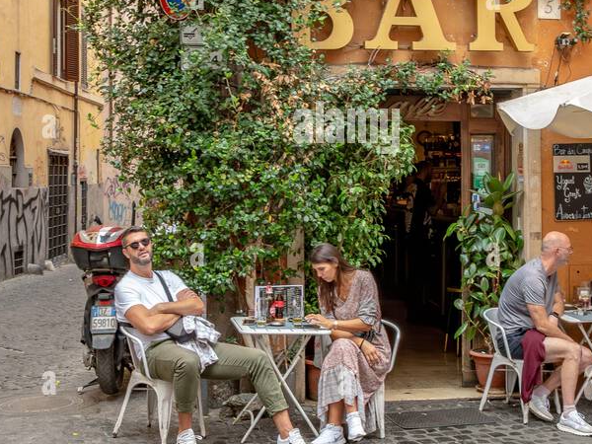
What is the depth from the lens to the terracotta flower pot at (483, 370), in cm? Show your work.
Edges: (479, 350), (479, 392)
Physical size across the view ≈ 33.3 cm
Apparent size = 392 − 350 = 42 px
Focal length ≈ 990 px
Distance from the camera = focal length × physical size ÷ apparent size = 990 × 33.3 ÷ 42 = 784.9 cm
